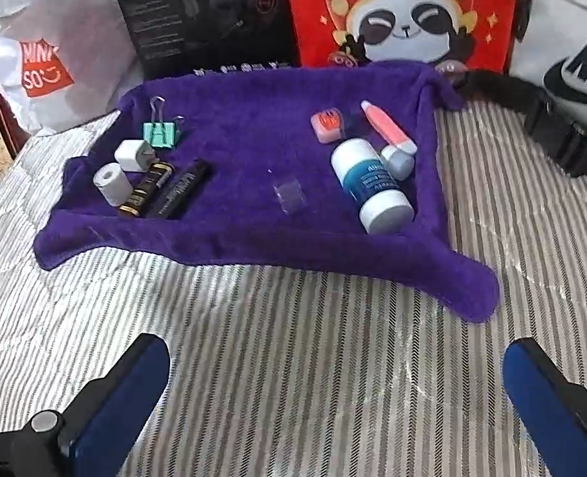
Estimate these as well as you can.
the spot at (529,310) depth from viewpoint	23 cm.
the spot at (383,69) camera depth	36 cm.
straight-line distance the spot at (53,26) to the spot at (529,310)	53 cm.
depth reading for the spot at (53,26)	34 cm.
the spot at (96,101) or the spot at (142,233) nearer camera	The spot at (142,233).
